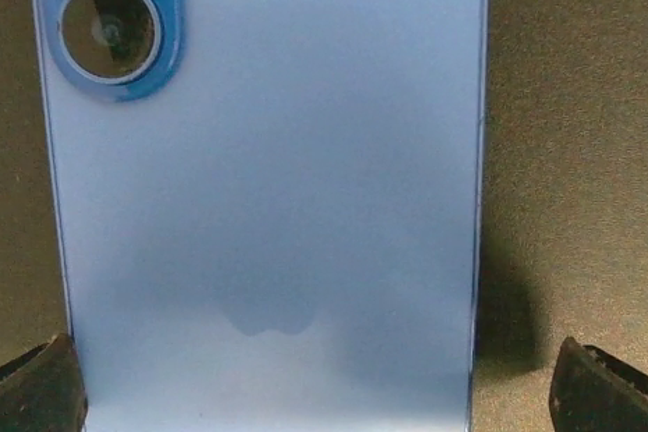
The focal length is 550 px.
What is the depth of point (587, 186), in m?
0.099
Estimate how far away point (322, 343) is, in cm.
9.9
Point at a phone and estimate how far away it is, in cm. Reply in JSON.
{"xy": [261, 14], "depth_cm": 8.8}
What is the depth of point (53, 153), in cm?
9.4
